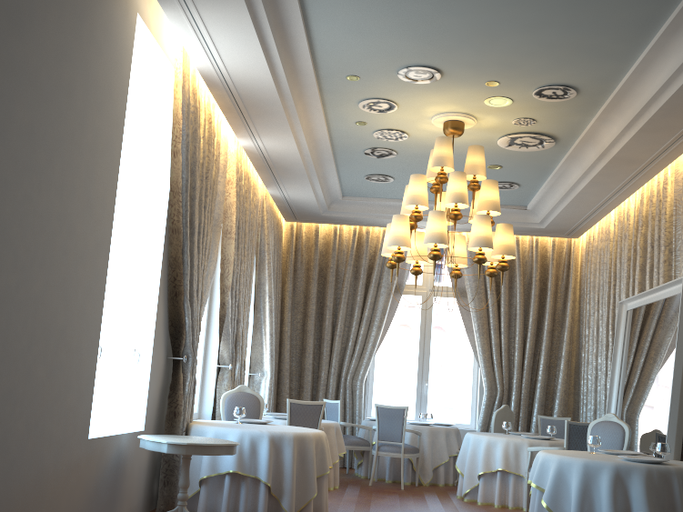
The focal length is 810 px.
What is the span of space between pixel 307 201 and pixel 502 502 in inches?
205

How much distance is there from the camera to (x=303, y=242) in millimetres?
14068

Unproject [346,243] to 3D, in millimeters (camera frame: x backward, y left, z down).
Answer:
(-14014, -93, -219)

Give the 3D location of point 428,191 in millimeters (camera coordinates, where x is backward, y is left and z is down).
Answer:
(-12235, -1317, -973)

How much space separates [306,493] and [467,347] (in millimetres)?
13148

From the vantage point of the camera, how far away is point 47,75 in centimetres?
480

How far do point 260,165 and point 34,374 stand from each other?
19.7ft

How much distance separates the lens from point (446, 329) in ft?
66.6

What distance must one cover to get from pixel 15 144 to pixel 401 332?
54.0 ft

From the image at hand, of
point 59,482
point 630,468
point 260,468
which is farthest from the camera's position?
point 260,468

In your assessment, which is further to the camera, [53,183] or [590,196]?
[590,196]

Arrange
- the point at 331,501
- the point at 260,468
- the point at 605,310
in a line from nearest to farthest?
1. the point at 260,468
2. the point at 331,501
3. the point at 605,310

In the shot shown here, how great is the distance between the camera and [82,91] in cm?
533

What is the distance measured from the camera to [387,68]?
25.4 feet

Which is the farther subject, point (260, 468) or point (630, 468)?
point (260, 468)

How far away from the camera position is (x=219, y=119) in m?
9.08

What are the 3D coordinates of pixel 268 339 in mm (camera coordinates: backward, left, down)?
(-12204, 1106, 1272)

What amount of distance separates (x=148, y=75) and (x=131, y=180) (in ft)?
3.33

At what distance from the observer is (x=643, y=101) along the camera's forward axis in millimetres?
7719

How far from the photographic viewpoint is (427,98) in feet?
27.7

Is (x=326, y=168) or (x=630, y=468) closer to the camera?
(x=630, y=468)

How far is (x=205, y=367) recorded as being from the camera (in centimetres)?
1004

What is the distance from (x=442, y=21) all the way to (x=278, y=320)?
756 centimetres
